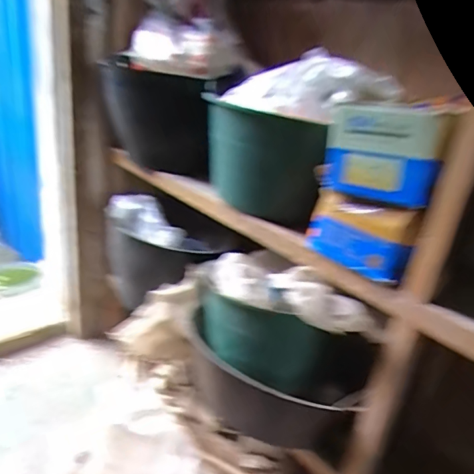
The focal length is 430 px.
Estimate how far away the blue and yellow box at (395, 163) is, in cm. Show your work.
Edge pixels: (324, 157), (442, 156)
Real size ≈ 13.2 cm
Apparent size = √((442 − 324)² + (157 − 156)²) = 118 px
Distance from the camera = focal length × real size ÷ apparent size = 430 × 13.2 ÷ 118 = 48.1 cm
